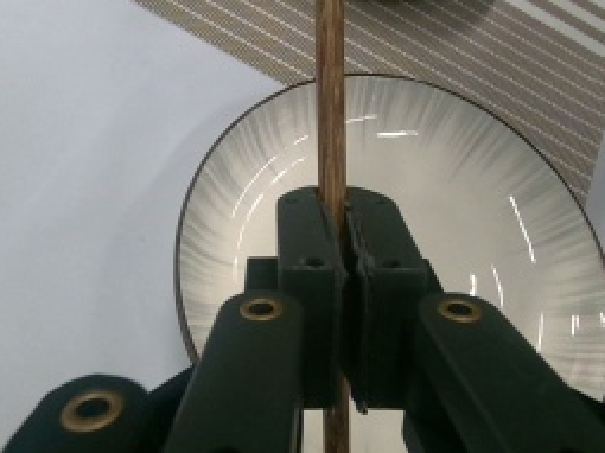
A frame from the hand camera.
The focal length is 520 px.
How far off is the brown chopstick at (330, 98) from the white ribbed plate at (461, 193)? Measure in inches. Around 6.5 inches, point to point.
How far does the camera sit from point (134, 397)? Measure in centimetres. It's 6.2 centimetres away.
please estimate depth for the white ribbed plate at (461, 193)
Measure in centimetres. Somewhere near 25.2 centimetres.
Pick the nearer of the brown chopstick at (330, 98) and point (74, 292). That would be the brown chopstick at (330, 98).
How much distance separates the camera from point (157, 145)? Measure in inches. Around 9.5 inches.
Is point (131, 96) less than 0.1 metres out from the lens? No.
